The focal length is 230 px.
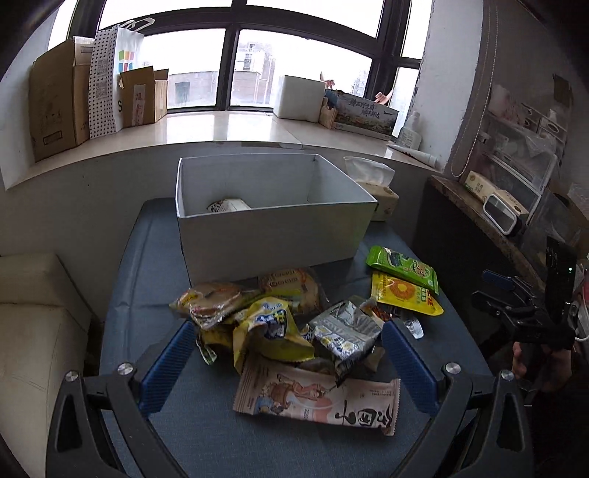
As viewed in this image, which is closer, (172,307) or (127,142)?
(172,307)

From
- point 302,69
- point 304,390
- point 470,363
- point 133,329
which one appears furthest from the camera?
point 302,69

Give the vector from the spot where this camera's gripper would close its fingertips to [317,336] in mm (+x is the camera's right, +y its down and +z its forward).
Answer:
(29, 51, 96)

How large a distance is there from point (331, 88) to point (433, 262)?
3.324ft

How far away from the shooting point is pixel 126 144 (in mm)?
385

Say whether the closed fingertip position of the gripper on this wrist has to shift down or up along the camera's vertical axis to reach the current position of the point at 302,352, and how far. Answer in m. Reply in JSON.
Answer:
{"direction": "down", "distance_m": 0.068}

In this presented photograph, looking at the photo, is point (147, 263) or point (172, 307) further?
point (147, 263)

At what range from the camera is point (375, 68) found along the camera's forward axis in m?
0.788

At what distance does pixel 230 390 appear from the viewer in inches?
8.25

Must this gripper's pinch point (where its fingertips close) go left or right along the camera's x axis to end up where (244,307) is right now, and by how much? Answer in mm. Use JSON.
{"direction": "left", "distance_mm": 54}

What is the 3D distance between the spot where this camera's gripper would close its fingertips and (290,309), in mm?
124

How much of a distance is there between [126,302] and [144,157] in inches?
12.65

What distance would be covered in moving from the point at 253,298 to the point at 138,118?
29.33 inches

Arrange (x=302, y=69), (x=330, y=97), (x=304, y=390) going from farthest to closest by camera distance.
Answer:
(x=302, y=69)
(x=330, y=97)
(x=304, y=390)

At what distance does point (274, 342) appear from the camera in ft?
0.696

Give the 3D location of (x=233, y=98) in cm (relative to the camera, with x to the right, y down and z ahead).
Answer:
(-25.3, -69.7, 80.6)

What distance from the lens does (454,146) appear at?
1.881 ft

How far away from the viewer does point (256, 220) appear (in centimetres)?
26.6

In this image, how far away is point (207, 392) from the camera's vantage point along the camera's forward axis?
20.1 centimetres

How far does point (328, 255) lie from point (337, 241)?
0.030 metres

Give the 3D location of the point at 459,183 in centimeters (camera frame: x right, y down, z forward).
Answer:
(65.0, -27.6, 66.3)

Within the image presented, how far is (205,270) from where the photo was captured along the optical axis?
289mm

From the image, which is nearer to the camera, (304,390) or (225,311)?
(304,390)

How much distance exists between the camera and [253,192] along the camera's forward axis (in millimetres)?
457

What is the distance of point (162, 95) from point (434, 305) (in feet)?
3.416

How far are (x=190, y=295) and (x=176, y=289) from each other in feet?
0.180

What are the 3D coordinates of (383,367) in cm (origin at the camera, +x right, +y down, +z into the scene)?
(12.1, 14.8, 25.4)
